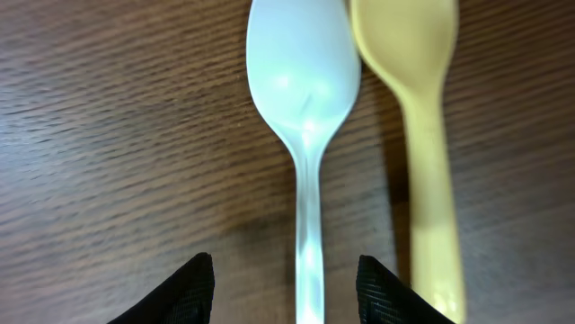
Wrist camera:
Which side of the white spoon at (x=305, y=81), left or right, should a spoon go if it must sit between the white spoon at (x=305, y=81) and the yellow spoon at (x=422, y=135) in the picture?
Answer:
right
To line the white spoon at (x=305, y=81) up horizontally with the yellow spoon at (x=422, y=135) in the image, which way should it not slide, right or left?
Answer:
left
